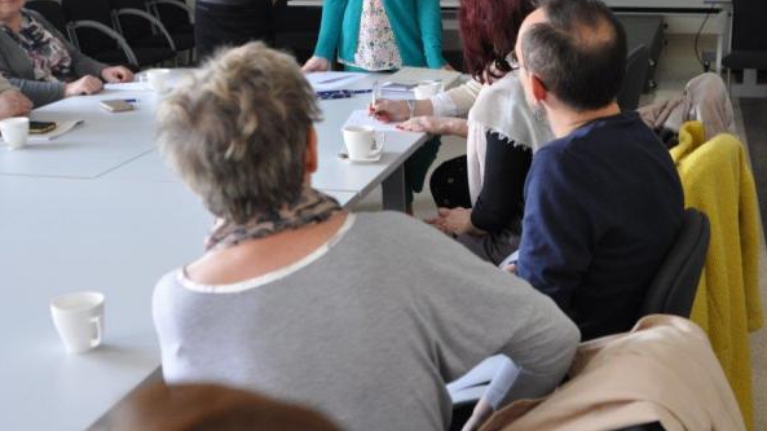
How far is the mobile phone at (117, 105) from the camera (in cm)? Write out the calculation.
Opposite edges: (101, 105), (134, 105)
Physical size across the line of sight: about 10.8 cm
Size in the image = 134 - 101 = 33 px
Focal length: about 1100 px
Distance from the camera = focal length * physical size / size in the image = 1100 * 10.8 / 33 = 360.0 cm
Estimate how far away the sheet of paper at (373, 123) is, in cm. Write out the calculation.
Opposite edges: (340, 128), (400, 129)
Physical size across the line of sight: about 18.1 cm
Size in the image = sqrt((400 - 340)^2 + (129 - 128)^2) = 60 px
Distance from the camera = focal length * physical size / size in the image = 1100 * 18.1 / 60 = 331.8 cm
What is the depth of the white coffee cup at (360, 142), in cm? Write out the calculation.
Opposite edges: (343, 143), (384, 143)
Physical size across the line of sight: about 10.6 cm
Size in the image = 384 - 343 = 41 px
Distance from the camera = focal length * physical size / size in the image = 1100 * 10.6 / 41 = 284.4 cm
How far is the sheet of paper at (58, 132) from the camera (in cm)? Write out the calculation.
Opposite edges: (30, 127), (80, 125)
Physical size across the line of sight: about 15.0 cm
Size in the image = sqrt((80 - 30)^2 + (127 - 125)^2) = 50 px
Distance from the camera = focal length * physical size / size in the image = 1100 * 15.0 / 50 = 330.0 cm
